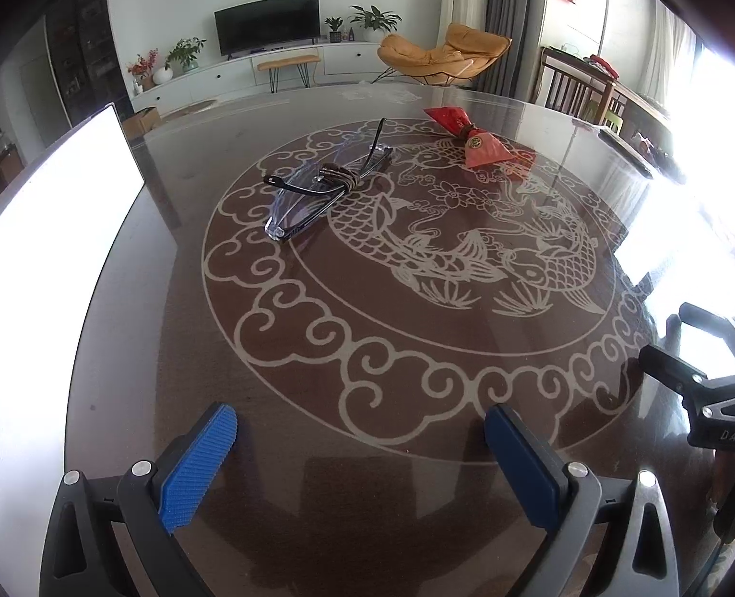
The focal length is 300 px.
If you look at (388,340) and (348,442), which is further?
(388,340)

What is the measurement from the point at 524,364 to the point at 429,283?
6.4 cm

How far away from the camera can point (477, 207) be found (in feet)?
0.63

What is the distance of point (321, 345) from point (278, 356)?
0.066 ft

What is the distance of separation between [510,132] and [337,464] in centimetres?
39.4

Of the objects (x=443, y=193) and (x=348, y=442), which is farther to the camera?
(x=443, y=193)

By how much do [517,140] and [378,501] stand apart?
1.250 feet

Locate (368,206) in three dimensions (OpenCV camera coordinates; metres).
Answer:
(0.001, -0.060, 0.188)

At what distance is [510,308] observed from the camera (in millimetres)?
144

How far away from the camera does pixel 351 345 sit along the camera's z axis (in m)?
0.13

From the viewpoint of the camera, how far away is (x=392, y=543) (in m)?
0.08

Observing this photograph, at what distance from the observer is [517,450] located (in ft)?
0.26

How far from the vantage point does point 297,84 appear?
79.17 inches

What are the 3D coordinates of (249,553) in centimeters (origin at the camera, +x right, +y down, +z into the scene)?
(-4.5, 9.7, 7.5)

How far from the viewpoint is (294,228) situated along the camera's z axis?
16.6 cm

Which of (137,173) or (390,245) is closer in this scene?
(390,245)

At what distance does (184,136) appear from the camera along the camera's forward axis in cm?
29.7
